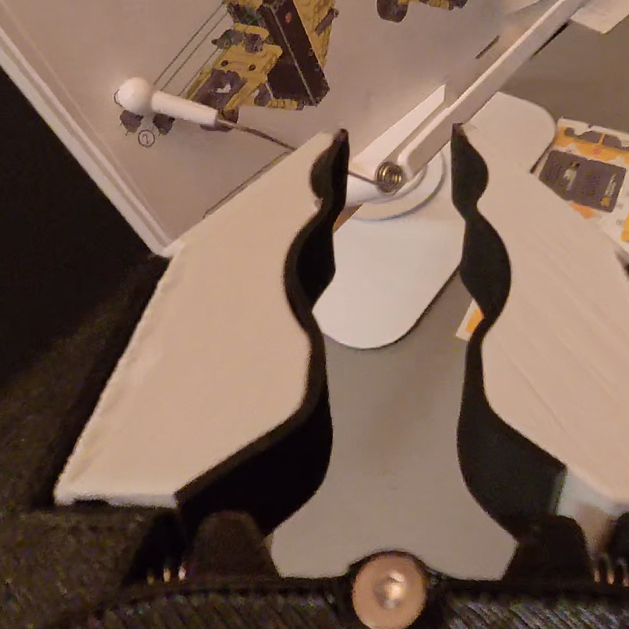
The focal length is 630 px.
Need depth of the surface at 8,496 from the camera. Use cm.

7.2 cm

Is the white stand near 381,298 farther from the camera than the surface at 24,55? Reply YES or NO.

YES

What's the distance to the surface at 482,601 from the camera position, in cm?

5.6 cm

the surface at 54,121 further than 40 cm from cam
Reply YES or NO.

NO

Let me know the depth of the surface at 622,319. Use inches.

3.2 in

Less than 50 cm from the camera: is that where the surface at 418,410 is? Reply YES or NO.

YES

